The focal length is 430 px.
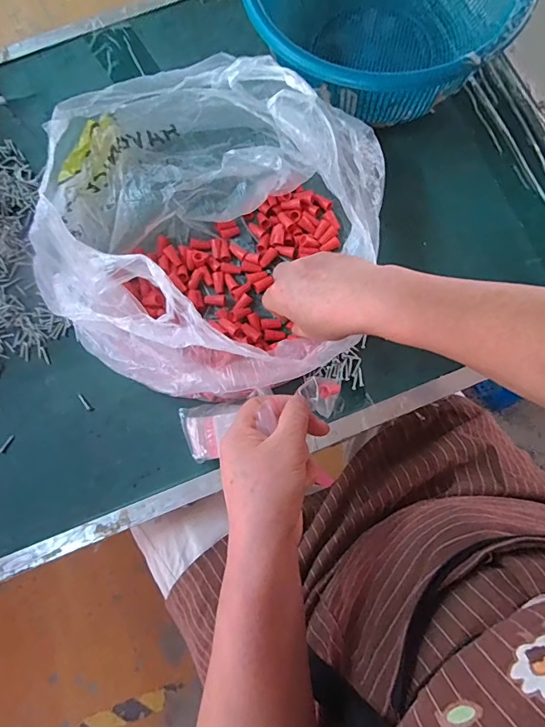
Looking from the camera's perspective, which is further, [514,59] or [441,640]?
[514,59]

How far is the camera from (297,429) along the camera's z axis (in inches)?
12.46

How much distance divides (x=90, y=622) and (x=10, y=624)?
183mm

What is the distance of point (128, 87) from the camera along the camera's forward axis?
447 mm

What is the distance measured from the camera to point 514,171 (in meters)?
0.49

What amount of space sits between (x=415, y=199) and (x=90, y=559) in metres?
1.14

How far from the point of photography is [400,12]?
53.8 centimetres

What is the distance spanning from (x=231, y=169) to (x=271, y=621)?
0.40m

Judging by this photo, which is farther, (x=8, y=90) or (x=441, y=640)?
(x=8, y=90)

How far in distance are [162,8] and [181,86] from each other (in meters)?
0.21

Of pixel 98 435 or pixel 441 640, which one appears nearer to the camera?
pixel 441 640

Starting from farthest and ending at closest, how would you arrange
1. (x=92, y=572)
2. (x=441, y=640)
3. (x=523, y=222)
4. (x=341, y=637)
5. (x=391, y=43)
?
(x=92, y=572), (x=391, y=43), (x=523, y=222), (x=341, y=637), (x=441, y=640)

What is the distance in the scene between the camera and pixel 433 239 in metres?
0.48

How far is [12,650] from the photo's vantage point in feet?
3.44

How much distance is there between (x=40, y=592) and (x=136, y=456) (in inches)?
36.26

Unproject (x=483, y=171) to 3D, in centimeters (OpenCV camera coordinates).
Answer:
(23.8, -21.7, 48.9)

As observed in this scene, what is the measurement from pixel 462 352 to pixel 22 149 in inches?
21.48

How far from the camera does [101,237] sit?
45.2 cm

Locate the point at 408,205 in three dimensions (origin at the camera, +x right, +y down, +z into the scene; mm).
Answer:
(152, -177, 485)

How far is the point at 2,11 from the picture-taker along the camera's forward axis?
152.2 centimetres

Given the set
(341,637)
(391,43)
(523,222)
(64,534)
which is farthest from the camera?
(391,43)

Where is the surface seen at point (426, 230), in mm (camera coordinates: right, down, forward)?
(171, -148, 482)

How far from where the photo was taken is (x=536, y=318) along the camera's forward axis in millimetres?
280
